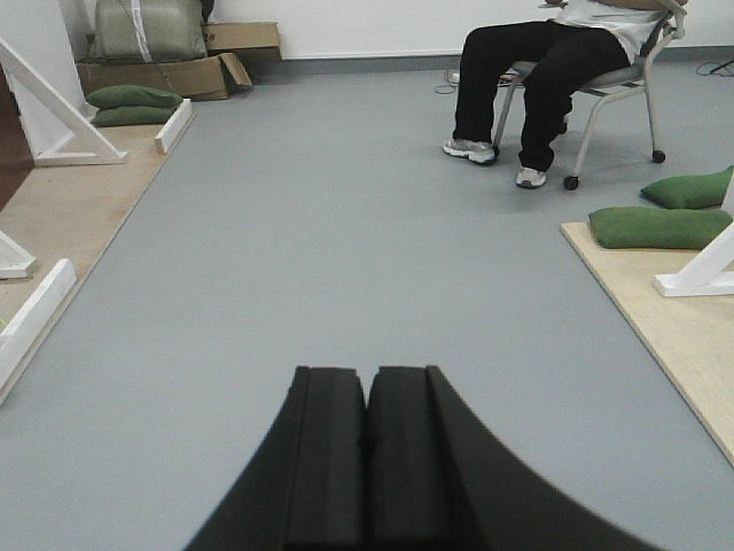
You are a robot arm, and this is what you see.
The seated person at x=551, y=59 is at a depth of 209 cm.
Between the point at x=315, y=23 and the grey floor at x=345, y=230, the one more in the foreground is the grey floor at x=345, y=230.
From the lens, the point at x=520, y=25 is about 240 cm away.
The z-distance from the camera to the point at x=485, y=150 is 254 cm.
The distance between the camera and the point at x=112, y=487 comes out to 115 cm.
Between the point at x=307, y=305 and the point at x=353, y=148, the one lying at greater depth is the point at x=353, y=148.
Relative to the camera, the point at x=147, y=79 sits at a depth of 342 cm.
